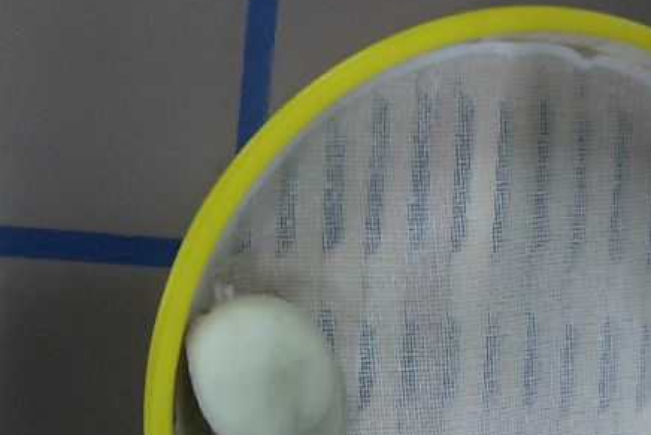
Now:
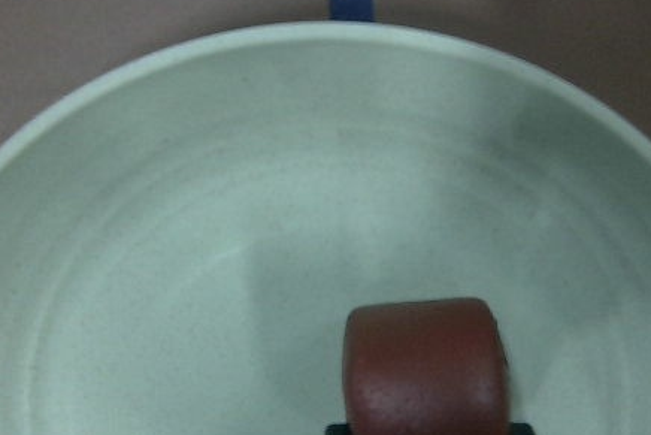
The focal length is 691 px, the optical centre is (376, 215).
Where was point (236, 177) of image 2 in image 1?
out of view
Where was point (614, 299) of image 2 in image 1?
out of view
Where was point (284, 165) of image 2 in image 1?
out of view
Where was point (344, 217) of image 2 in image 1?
out of view
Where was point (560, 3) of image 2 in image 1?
out of view
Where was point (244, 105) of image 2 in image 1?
out of view
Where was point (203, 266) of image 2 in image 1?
out of view
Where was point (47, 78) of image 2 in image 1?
out of view
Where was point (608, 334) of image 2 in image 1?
out of view
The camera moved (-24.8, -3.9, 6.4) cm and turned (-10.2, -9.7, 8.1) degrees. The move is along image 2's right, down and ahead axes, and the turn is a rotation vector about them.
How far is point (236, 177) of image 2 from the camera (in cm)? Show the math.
In image 1: out of view, so can't triangulate
Depth by eye ~ 15.9 cm
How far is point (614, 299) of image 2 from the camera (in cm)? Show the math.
In image 1: out of view, so can't triangulate
Depth by eye ~ 16.6 cm
